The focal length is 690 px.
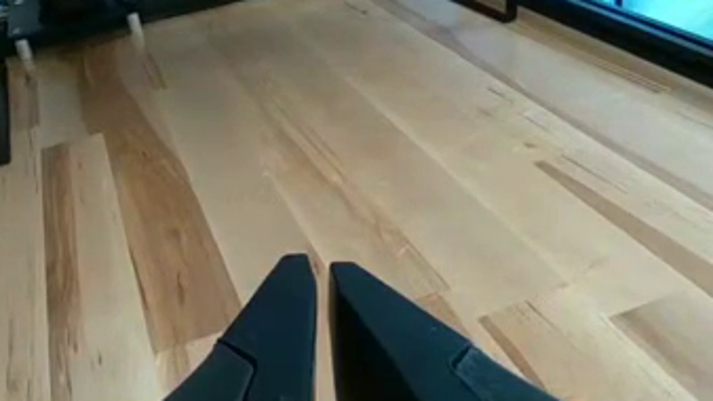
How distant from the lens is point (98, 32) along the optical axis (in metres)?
0.642

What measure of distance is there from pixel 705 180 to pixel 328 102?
23.2 centimetres

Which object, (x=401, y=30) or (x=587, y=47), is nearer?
(x=587, y=47)

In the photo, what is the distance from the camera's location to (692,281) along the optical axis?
309 millimetres

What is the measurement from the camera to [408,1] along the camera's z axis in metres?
0.635

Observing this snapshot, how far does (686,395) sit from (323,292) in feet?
0.464

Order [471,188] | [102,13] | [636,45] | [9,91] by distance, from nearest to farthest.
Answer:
[471,188]
[636,45]
[9,91]
[102,13]

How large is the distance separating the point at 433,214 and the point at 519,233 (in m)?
0.044

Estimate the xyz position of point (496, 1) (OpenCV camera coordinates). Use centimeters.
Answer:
(12.1, -17.5, 60.9)

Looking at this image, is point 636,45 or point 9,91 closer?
point 636,45

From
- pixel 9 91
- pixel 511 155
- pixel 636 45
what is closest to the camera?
pixel 511 155

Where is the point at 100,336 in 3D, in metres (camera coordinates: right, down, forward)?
(-0.115, 0.061, 0.299)

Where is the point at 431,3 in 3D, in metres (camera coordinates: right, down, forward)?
(0.066, -0.179, 0.623)

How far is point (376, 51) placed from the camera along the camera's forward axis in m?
0.543

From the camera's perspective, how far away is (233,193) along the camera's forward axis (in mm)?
389

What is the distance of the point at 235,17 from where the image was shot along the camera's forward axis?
2.106 feet

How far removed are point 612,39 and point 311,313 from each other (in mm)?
489

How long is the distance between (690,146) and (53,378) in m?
0.347

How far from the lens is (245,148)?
433mm

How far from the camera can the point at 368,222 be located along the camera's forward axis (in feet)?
1.174

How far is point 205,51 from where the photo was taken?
0.575m

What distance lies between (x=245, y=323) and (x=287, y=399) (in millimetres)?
19
